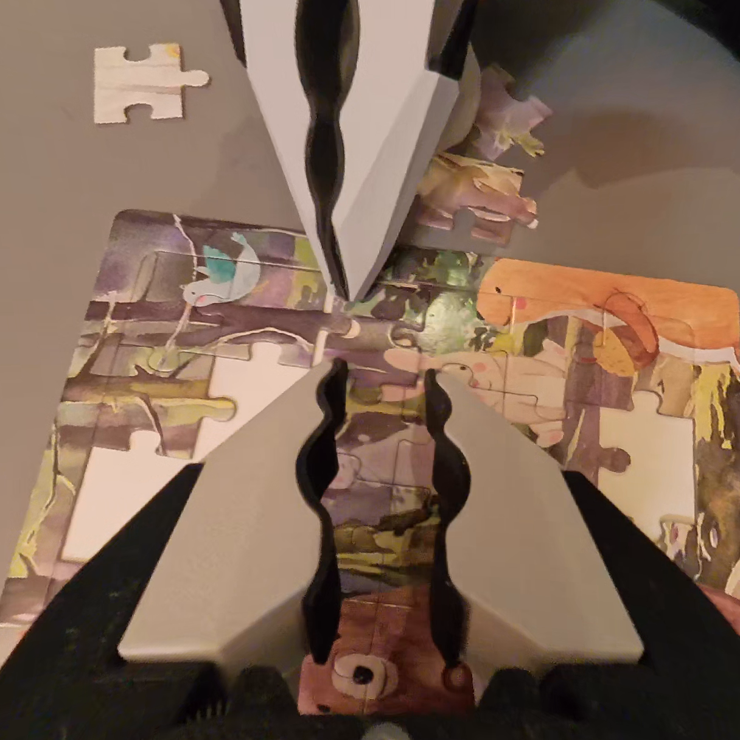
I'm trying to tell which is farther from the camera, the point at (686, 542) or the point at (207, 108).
The point at (207, 108).
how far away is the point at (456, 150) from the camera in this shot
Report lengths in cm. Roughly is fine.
19 centimetres.
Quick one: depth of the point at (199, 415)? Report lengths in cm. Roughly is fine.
16 centimetres.
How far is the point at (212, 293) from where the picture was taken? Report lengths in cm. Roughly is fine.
17 centimetres.
